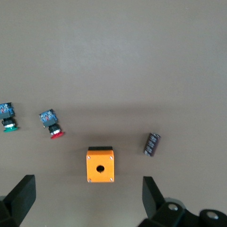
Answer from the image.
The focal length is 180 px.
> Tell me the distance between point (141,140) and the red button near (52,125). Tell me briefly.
Roughly 25.7 cm in a straight line.
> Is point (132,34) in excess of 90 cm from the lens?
nope
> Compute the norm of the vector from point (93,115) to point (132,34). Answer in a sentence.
The distance is about 23.9 cm.
